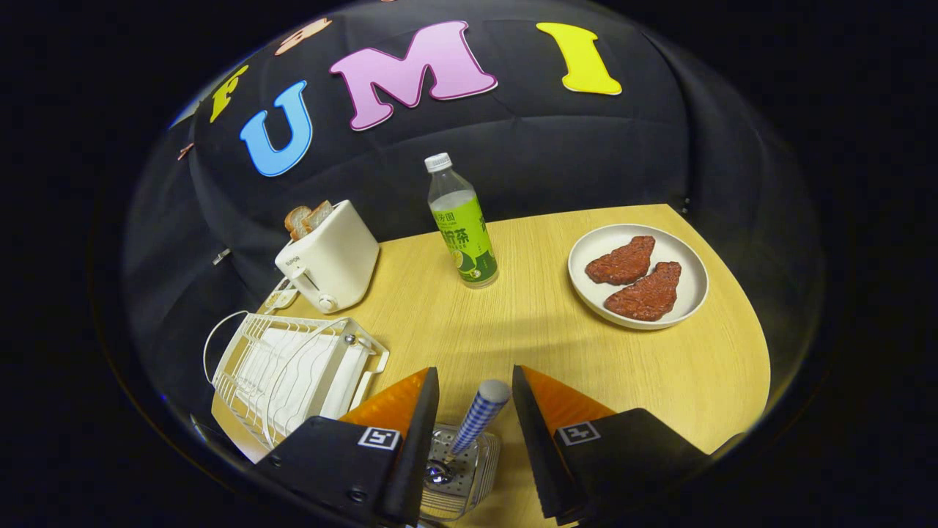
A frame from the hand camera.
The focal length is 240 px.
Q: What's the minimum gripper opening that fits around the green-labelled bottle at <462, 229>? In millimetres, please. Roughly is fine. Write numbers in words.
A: Fifty-eight millimetres
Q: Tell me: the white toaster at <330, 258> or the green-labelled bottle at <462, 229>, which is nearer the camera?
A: The green-labelled bottle
